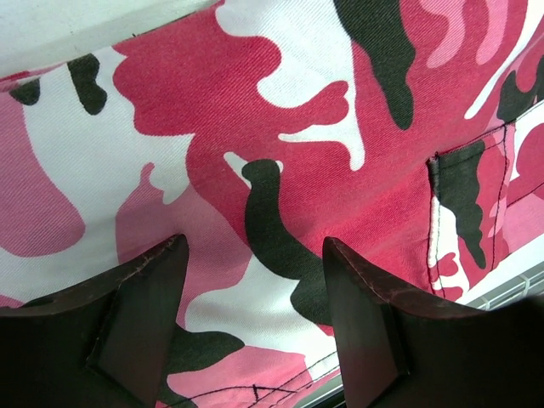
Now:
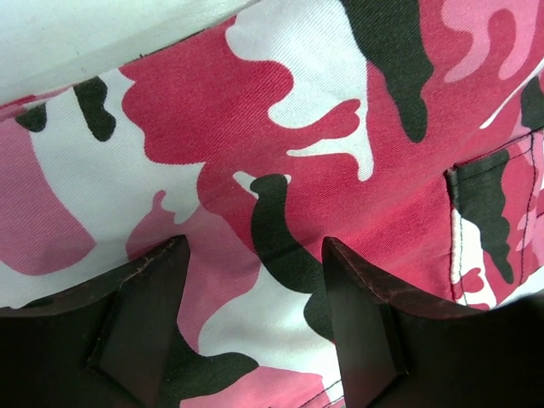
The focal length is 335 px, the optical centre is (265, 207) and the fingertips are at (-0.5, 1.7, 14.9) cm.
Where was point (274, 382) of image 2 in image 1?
[259, 360]
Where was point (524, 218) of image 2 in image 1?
[495, 205]
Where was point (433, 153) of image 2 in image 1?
[420, 139]
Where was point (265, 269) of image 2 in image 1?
[256, 259]
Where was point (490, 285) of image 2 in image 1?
[463, 269]
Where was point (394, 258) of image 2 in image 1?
[377, 244]
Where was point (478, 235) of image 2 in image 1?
[454, 222]
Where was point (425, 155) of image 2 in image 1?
[412, 141]
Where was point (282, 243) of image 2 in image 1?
[275, 235]
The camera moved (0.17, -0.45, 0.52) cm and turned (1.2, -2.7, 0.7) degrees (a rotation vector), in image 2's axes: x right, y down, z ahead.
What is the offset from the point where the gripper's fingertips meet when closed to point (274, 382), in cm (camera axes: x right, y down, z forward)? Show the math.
In image 1: (259, 360)
Lens distortion: small
Corrected for the turn = (259, 360) rotated by (-1.2, 2.7, -0.7) degrees = (277, 369)
Disparity in y = 369 - 382 = -13 px
Pixels from centre = 369 - 207 = 162 px
Depth = (focal length * move down - pixels from centre * move ahead) / disparity = (335 * (-0.45) - 162 * 0.52) / (-13) = (-150.75 - 84.24) / (-13) = -234.99 / (-13) = 18.1 cm
Right of the camera = (x - centre x) * depth / focal length = (274 - 265) * 18.1 / 335 = 0.5 cm
Down from the camera = (y - centre y) * depth / focal length = (382 - 207) * 18.1 / 335 = 9.5 cm
Offset = (right, down, depth) - fingertips = (0.5, 9.5, 18.1) - (-0.5, 1.7, 14.9) = (1.0, 7.8, 3.2) cm
If I closed now, would that point be between the fingertips? no
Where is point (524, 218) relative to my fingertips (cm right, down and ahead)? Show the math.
In image 1: (495, 205)
Lens distortion: small
Corrected for the turn = (495, 205) rotated by (-1.2, 2.7, -0.7) degrees = (519, 209)
Disparity in y = 209 - 218 = -9 px, too small to triangulate
Depth ~ 19.1 cm
Right of the camera ~ 15.0 cm
Down from the camera ~ 0.6 cm
Offset = (right, down, depth) - fingertips = (15.0, 0.6, 19.1) - (-0.5, 1.7, 14.9) = (15.5, -1.1, 4.2) cm
If I closed now, would that point be between the fingertips? no
